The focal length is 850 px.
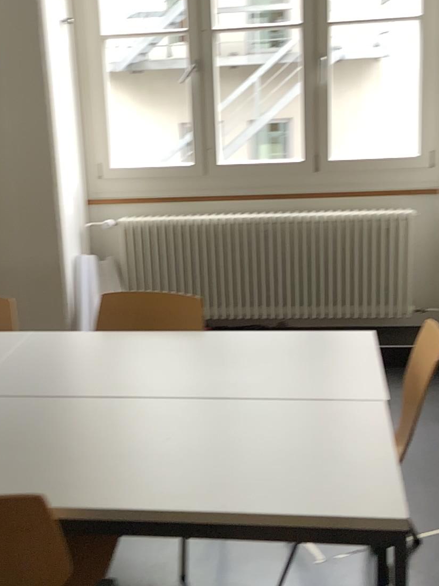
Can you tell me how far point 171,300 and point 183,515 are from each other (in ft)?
4.74

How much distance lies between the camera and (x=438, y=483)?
3.30m

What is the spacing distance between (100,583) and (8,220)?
108 inches

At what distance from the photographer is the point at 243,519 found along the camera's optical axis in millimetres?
1737

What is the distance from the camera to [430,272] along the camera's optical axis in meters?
4.83

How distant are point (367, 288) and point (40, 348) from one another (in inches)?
95.0

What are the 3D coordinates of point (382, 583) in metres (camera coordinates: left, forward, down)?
(-0.29, 1.54, 0.51)

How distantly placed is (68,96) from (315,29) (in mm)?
1379

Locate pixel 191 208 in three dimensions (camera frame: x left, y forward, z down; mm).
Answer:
(159, 4792, -480)

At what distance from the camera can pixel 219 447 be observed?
2.05 metres

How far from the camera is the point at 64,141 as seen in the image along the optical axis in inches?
174

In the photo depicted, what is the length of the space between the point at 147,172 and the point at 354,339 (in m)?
2.44

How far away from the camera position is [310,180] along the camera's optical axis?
4.76m

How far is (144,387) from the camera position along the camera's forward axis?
245cm

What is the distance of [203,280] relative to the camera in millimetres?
4807

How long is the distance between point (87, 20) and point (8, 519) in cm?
350

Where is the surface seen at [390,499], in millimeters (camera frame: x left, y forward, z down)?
(-358, 1815, 431)

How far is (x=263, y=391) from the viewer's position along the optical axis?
7.82 ft
